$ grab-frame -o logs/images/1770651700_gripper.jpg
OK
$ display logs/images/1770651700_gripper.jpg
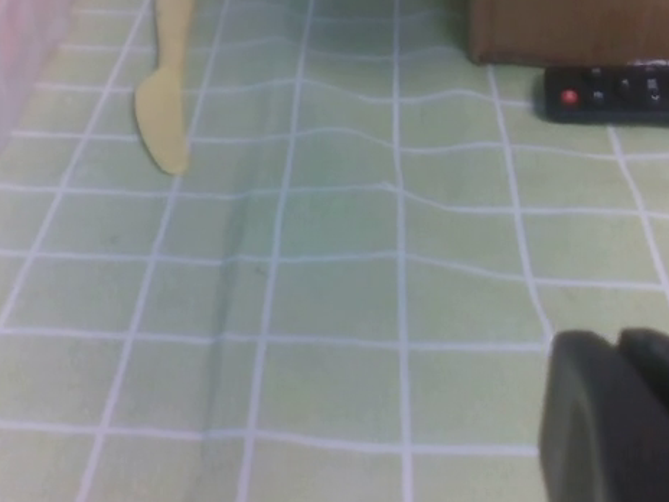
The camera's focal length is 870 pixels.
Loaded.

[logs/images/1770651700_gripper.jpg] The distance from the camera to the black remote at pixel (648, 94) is 407 mm.
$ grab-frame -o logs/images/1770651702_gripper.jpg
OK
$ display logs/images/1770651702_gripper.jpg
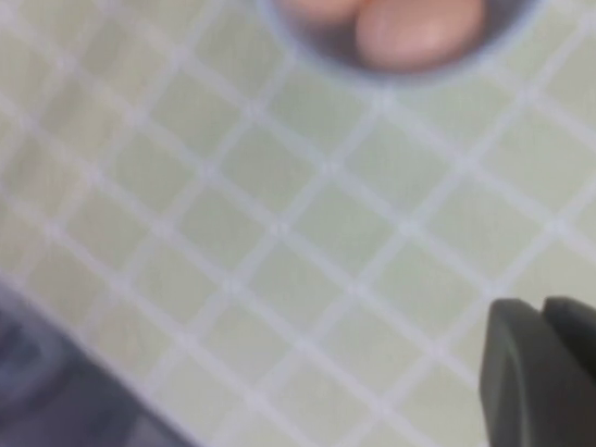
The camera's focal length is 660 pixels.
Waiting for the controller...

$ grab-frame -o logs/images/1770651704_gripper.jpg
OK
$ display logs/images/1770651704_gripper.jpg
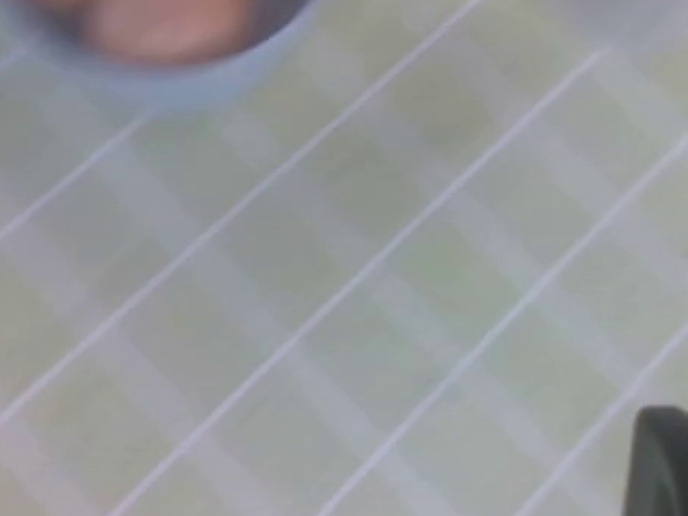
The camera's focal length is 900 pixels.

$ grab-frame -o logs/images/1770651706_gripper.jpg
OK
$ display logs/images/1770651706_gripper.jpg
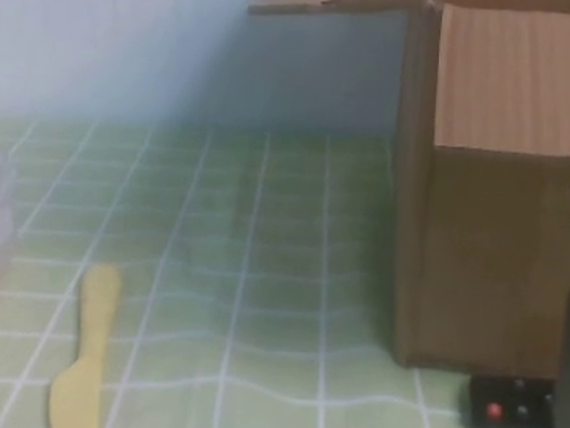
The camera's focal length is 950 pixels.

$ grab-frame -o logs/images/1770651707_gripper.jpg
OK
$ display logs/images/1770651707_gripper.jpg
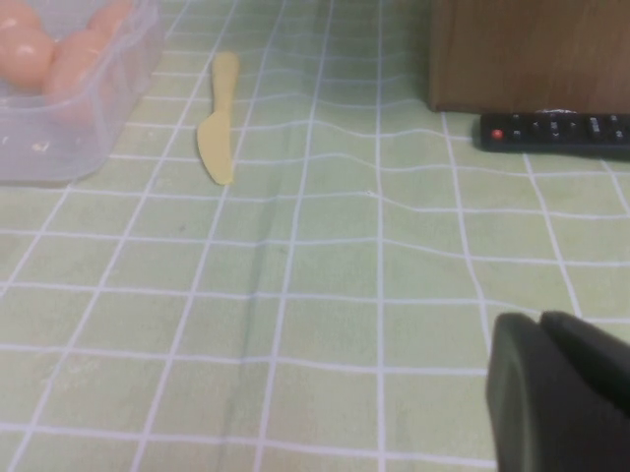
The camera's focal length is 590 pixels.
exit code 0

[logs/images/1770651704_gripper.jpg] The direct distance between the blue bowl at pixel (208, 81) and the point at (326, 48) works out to 48 mm.
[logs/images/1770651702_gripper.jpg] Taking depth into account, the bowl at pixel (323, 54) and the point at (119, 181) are 132 mm apart.
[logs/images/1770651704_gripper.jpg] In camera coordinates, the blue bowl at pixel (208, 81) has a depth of 318 mm.
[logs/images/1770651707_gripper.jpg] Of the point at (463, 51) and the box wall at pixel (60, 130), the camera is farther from the point at (463, 51).
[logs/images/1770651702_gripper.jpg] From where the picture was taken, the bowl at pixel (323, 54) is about 277 mm away.
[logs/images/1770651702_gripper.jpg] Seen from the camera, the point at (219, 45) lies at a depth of 324 mm.
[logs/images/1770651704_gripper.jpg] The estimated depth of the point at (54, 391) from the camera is 295 mm.
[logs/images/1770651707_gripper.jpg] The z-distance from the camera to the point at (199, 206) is 357 mm.
